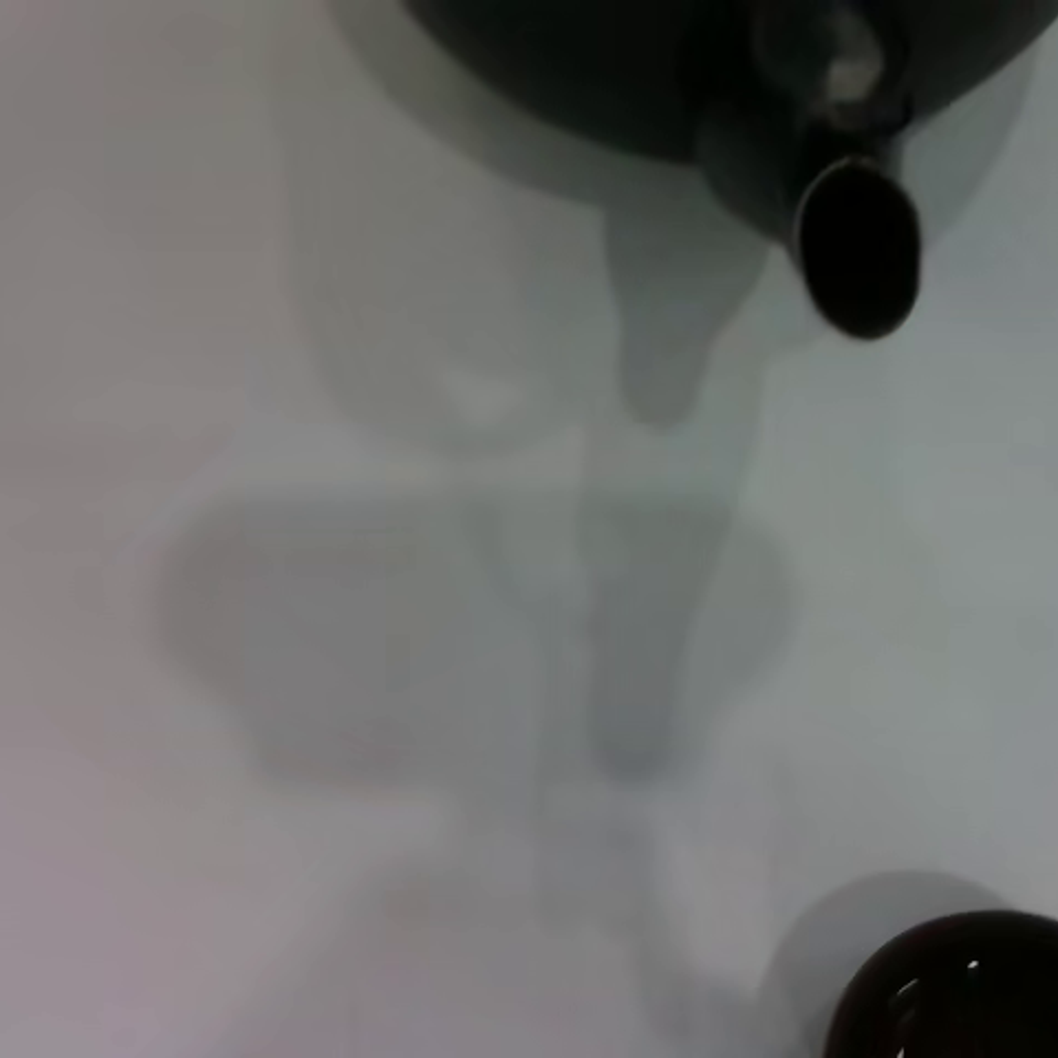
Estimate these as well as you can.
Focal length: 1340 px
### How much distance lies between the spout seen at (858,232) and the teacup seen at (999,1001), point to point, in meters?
about 0.115 m

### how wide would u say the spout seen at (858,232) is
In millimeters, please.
about 13 mm

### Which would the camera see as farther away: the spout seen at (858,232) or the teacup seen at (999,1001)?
the teacup

